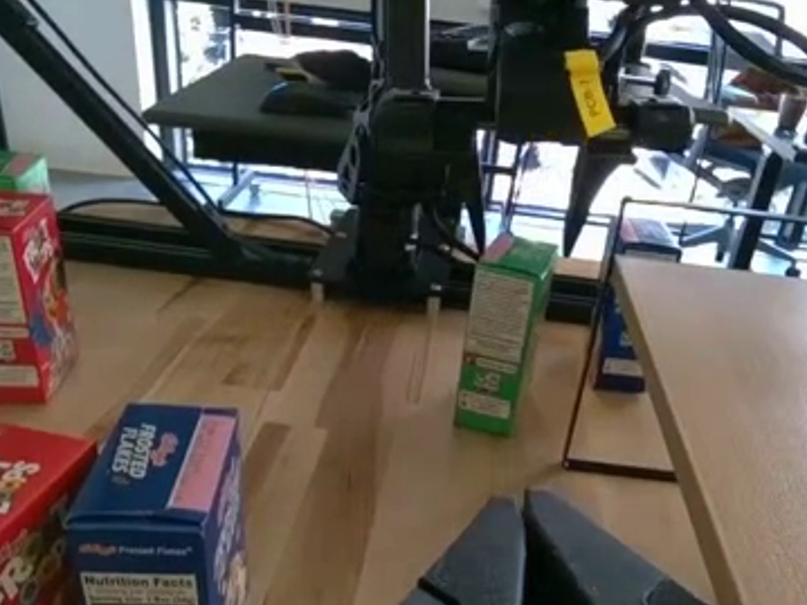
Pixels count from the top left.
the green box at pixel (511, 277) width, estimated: 1.7 in
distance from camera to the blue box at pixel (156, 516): 9.0 in
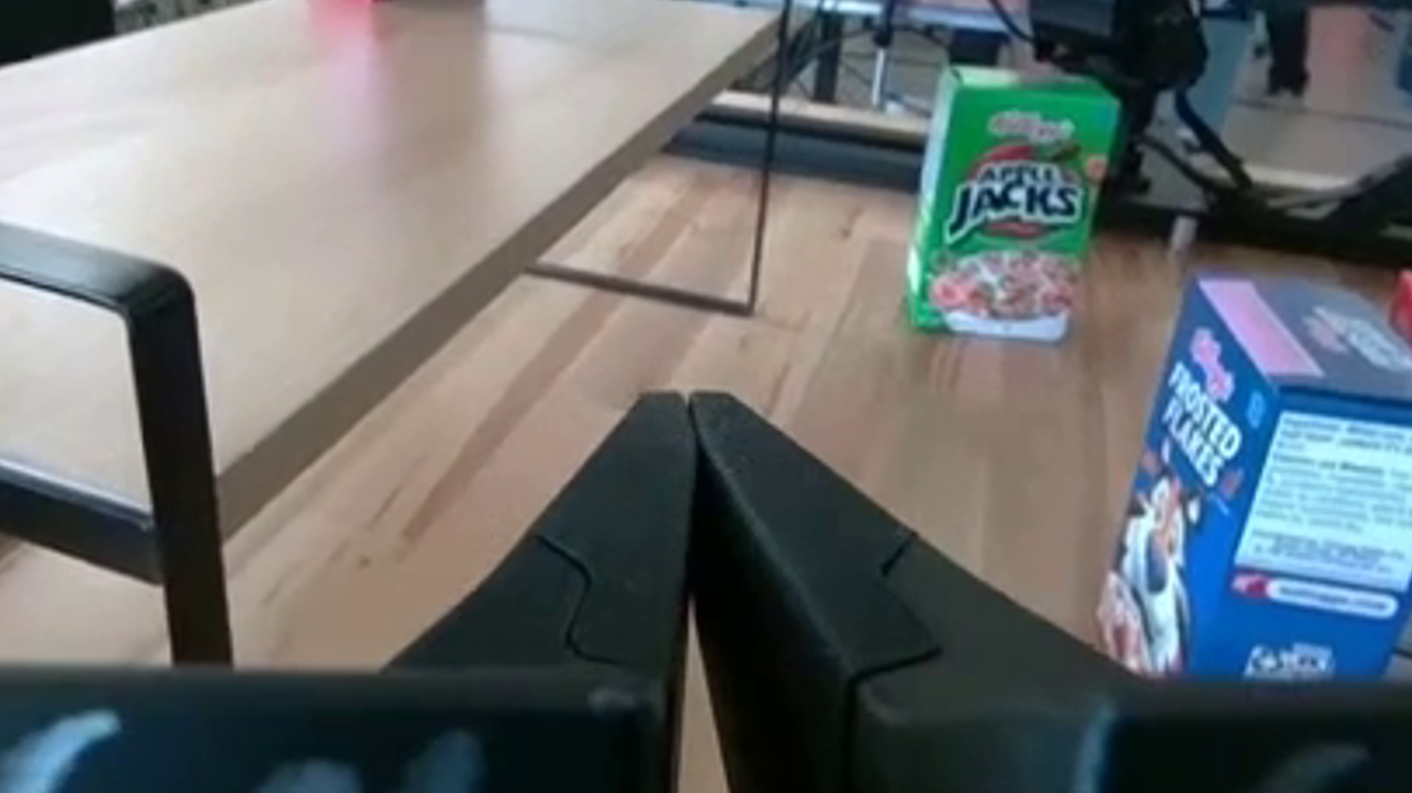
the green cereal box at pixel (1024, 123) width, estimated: 3.0 in
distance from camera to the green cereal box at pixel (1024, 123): 19.8 in
